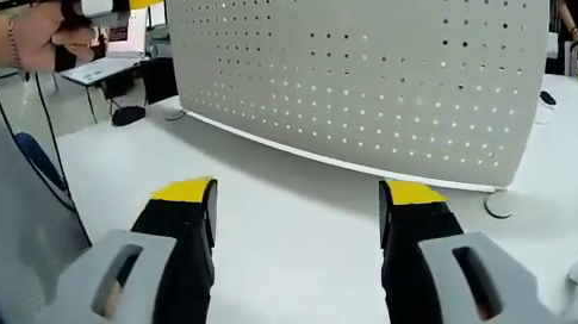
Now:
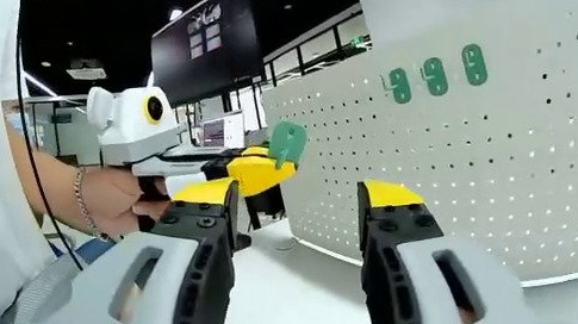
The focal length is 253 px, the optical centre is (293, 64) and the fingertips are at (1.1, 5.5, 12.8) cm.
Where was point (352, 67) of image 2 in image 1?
out of view
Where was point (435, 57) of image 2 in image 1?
out of view
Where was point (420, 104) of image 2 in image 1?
out of view
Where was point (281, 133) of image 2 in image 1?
out of view
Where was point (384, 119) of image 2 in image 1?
out of view
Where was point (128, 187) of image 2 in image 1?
[52, 16]
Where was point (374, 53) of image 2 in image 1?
out of view
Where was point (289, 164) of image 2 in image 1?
out of view
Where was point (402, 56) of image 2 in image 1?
out of view
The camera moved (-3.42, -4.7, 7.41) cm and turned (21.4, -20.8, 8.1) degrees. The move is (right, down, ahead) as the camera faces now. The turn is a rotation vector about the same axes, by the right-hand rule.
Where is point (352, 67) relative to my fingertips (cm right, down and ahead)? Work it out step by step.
Same point in image 1: out of view, so can't triangulate
Depth by eye ~ 36.5 cm
Right of the camera = (x - centre x) * depth / focal length = (352 - 293) * 36.5 / 253 = 8.5 cm
Down from the camera = (y - centre y) * depth / focal length = (67 - 64) * 36.5 / 253 = 0.4 cm
From the fingertips = (right, down, depth) - fingertips = (8.5, 0.4, 36.5) - (1.1, 5.5, 12.8) = (7.4, -5.1, 23.7) cm
Would closing now pinch that exact spot? no
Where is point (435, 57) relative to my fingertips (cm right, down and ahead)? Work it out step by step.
Same point in image 1: out of view, so can't triangulate
Depth by eye ~ 26.2 cm
Right of the camera ~ 16.6 cm
Down from the camera ~ -0.7 cm
From the fingertips = (right, down, depth) - fingertips = (16.6, -0.7, 26.2) - (1.1, 5.5, 12.8) = (15.5, -6.2, 13.4) cm
Would closing now pinch that exact spot? no
